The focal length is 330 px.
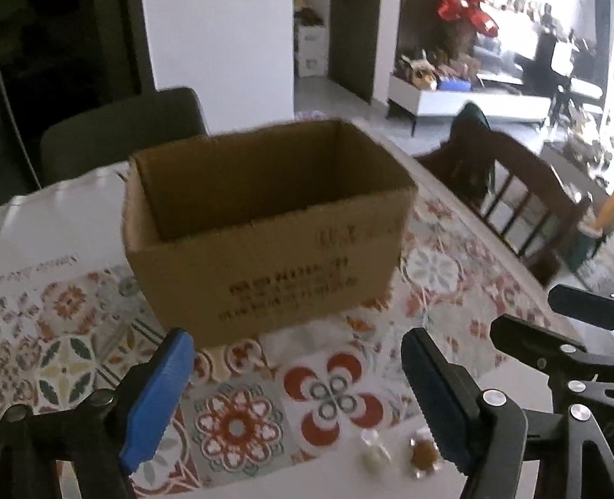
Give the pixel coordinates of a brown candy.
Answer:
(422, 456)

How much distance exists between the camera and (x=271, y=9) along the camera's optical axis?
106.8 cm

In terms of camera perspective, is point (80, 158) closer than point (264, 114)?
Yes

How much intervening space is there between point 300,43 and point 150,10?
8.264ft

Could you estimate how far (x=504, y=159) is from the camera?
0.563m

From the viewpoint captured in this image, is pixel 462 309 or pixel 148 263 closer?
pixel 148 263

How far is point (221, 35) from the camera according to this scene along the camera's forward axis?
1.070 m

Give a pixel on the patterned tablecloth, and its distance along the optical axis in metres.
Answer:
(33, 363), 0.269 metres

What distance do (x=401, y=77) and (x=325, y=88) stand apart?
3.515 ft

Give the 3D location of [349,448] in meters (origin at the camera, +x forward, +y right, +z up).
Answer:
(0.245, 0.038, -0.171)

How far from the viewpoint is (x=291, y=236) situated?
0.234 m

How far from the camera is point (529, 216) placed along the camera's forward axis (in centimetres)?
160.2

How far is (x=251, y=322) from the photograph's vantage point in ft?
0.980

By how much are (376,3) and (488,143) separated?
7.843ft

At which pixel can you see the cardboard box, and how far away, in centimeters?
(269, 229), 22.2 centimeters

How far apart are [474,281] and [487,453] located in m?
0.369

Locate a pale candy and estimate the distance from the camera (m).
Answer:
(373, 455), 0.234 m

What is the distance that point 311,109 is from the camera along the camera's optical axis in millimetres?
2609

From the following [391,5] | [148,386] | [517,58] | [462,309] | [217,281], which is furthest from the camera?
[517,58]

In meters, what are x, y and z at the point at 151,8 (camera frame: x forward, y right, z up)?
(0.879, -0.569, 0.897)

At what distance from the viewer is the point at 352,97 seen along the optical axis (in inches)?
112.66
